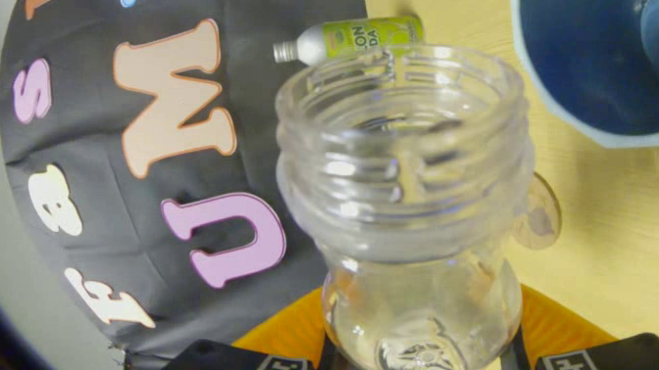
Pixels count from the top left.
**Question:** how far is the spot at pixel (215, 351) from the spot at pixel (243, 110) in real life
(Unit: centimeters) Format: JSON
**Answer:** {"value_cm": 67.2}

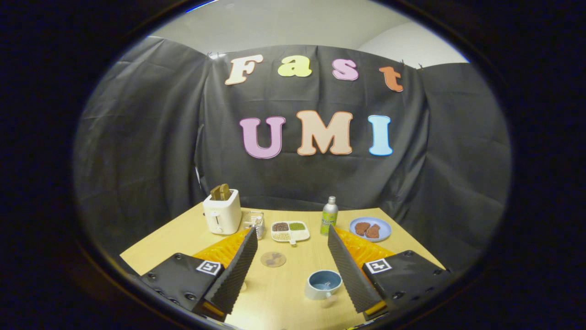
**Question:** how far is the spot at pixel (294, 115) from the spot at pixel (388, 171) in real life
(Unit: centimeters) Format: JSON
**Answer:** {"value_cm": 71.4}

